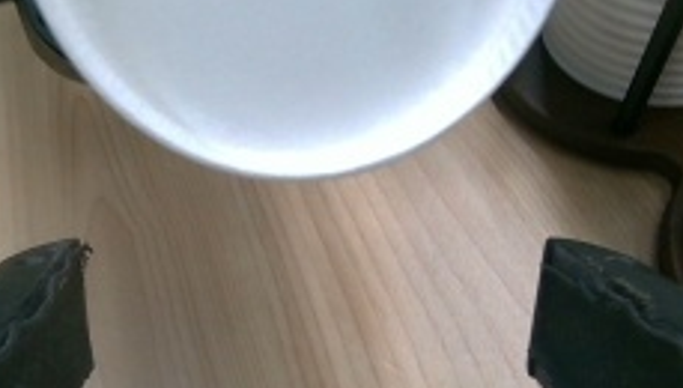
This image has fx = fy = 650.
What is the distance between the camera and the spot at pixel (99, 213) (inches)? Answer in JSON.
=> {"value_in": 9.4}
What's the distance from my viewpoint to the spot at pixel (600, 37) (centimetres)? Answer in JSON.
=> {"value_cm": 21.5}
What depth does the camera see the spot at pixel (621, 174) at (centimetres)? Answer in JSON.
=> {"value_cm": 22.7}
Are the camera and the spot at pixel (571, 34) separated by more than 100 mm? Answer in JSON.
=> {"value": true}
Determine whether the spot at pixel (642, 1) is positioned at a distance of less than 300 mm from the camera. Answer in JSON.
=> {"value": true}
